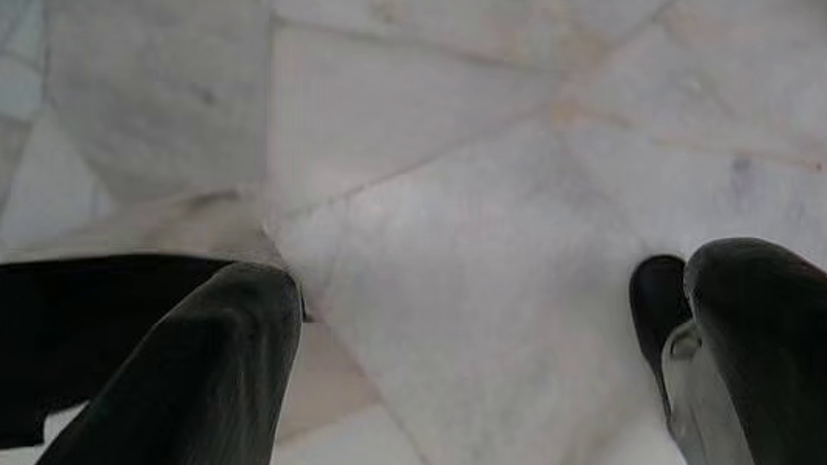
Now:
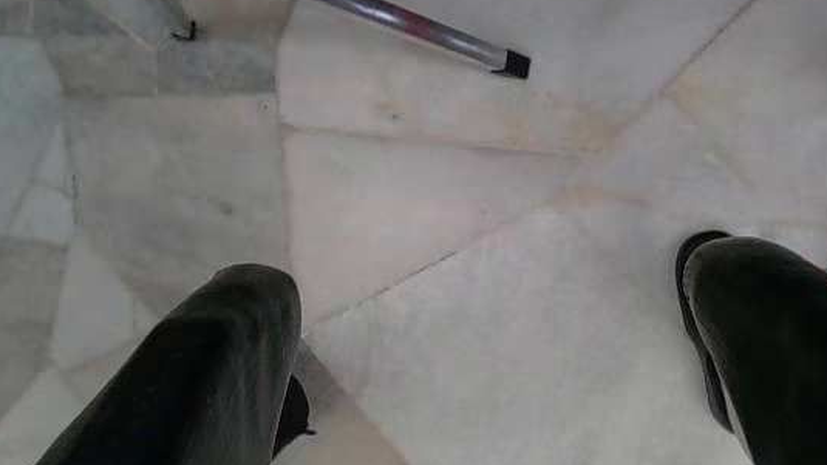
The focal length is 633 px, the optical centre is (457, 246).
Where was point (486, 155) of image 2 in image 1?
[475, 63]
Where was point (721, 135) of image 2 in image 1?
[706, 64]
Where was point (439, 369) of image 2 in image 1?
[405, 274]
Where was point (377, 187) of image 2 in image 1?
[363, 86]
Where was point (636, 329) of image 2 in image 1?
[605, 247]
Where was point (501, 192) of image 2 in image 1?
[487, 101]
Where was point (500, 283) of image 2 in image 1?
[475, 191]
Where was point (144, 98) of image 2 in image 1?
out of view
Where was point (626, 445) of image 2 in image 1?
[584, 362]
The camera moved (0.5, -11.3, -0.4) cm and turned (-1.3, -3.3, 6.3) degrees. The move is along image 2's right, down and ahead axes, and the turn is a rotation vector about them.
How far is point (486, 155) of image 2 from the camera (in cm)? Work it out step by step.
Same point in image 1: (475, 63)
Lens distortion: small
Corrected for the turn = (475, 63) rotated by (1.3, 3.3, -6.3) degrees = (491, 44)
Parallax in y = 44 - 155 = -111 px
Pixels from centre = 44 - 246 = -202 px
Depth = (focal length · move down - pixels from centre · move ahead) / parallax = (633 · (-11.3) - (-202) · (-0.4)) / (-111) = (-7152.9 - 80.8) / (-111) = -7233.7 / (-111) = 65.2 cm
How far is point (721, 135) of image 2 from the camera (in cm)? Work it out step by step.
Same point in image 1: (706, 64)
Lens distortion: small
Corrected for the turn = (706, 64) rotated by (1.3, 3.3, -6.3) degrees = (728, 15)
Parallax in y = 15 - 135 = -120 px
Pixels from centre = 15 - 246 = -231 px
Depth = (focal length · move down - pixels from centre · move ahead) / parallax = (633 · (-11.3) - (-231) · (-0.4)) / (-120) = (-7152.9 - 92.4) / (-120) = -7245.3 / (-120) = 60.4 cm
